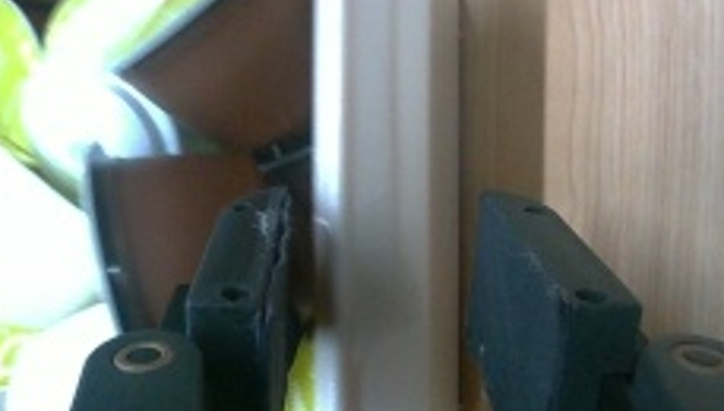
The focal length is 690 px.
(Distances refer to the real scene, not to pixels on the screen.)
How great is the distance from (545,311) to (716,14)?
0.067 metres

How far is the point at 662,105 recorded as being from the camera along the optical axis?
0.123 meters

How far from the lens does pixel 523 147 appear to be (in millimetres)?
152

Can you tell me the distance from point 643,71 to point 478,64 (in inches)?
1.80

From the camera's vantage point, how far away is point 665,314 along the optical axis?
121mm

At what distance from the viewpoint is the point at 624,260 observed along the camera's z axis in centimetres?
12.9

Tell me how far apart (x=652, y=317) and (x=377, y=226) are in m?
0.060

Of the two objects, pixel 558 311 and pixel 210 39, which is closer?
pixel 558 311

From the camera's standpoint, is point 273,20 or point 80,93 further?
point 80,93

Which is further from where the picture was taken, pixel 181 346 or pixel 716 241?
pixel 716 241

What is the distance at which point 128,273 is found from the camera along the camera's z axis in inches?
3.99

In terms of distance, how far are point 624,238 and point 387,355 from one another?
0.059 meters

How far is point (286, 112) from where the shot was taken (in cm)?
10.5

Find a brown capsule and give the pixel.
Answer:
[172,216]

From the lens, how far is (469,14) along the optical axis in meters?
0.168

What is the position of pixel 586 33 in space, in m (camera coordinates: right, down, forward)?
(0.043, -0.033, 0.137)

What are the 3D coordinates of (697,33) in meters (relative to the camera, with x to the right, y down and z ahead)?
(0.055, -0.028, 0.117)

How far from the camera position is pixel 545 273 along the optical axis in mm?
79
